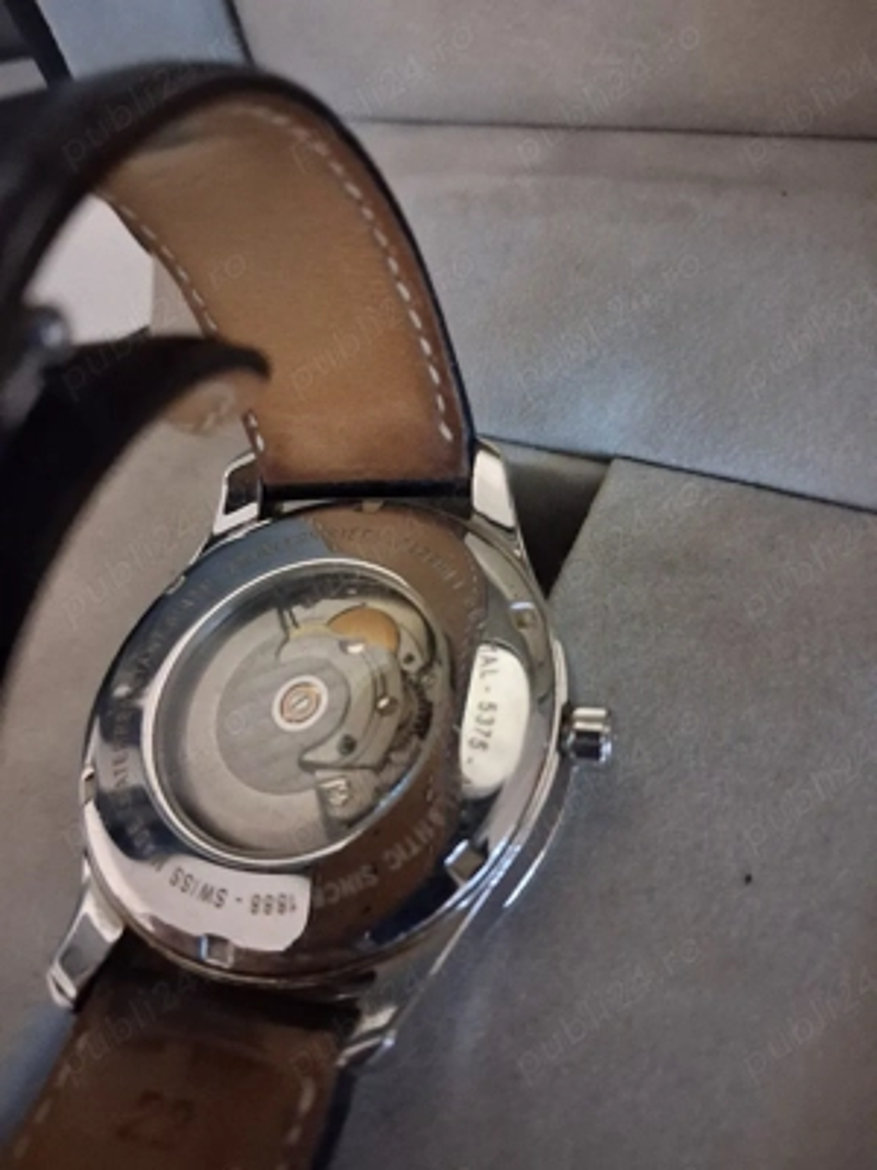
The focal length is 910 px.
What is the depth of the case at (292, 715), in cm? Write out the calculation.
Edges: (347, 501), (347, 1059)
Actual size ≈ 4.8 cm
Apparent size = 1059 − 501 = 558 px
Depth = focal length × actual size ÷ apparent size = 910 × 4.8 ÷ 558 = 7.8 cm
